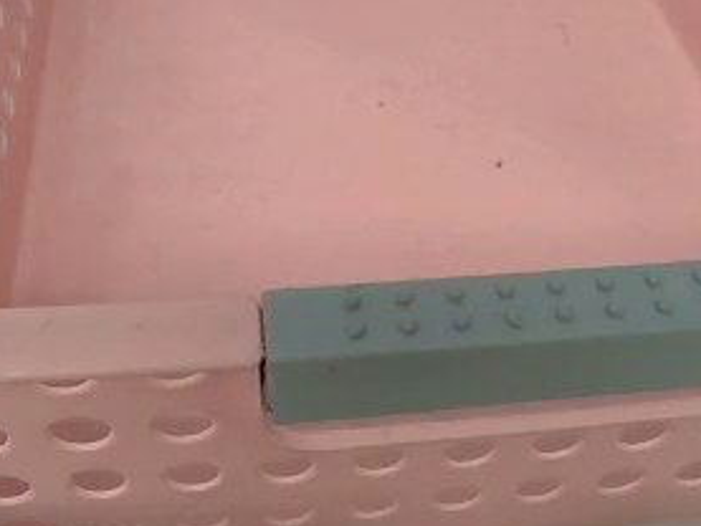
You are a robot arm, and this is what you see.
Prompt: What is the distance between the camera and the surface at (461, 441)? Measure in centimetres. Roughly is fine. Answer in a sentence.
Response: Relative to the camera, the surface at (461, 441) sits at a depth of 15 centimetres.

Prompt: The surface at (522, 158) is further than the surface at (140, 375) by how much? Measure in centimetres. Roughly is fine. Answer in a sentence.
Response: The additional distance from the camera to the surface at (522, 158), beyond the surface at (140, 375), is 15 centimetres.

Prompt: hey which is further back, the surface at (112, 491) or the surface at (401, 145)
Answer in a sentence.
Response: Comparing the surface at (112, 491) with the surface at (401, 145), the object at greater depth is the surface at (401, 145).

